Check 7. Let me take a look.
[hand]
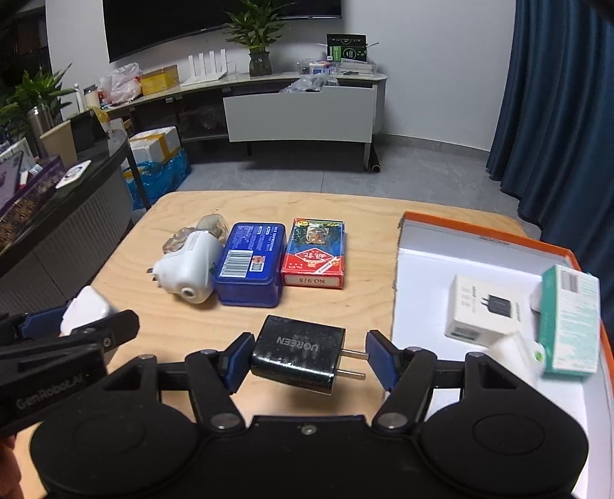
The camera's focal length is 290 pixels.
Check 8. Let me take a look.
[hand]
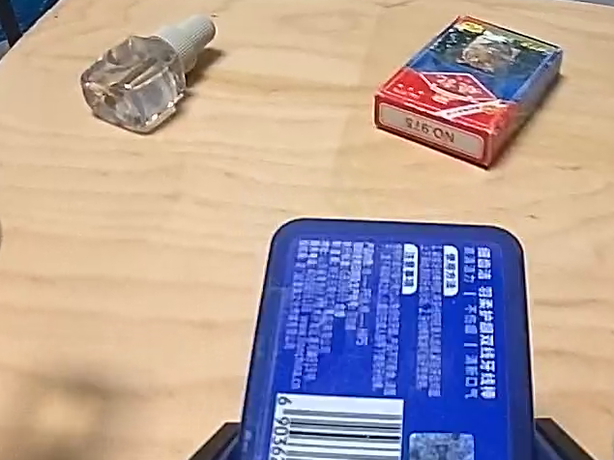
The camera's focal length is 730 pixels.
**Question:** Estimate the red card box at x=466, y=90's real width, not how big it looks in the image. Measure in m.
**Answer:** The red card box at x=466, y=90 is approximately 0.062 m in width.

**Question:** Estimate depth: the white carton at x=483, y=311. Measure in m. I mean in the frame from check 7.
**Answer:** In camera coordinates, the white carton at x=483, y=311 has a depth of 0.210 m.

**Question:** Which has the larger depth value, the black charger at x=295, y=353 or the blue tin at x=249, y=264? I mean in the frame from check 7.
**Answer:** Out of the black charger at x=295, y=353 and the blue tin at x=249, y=264, the one further from the camera is the blue tin.

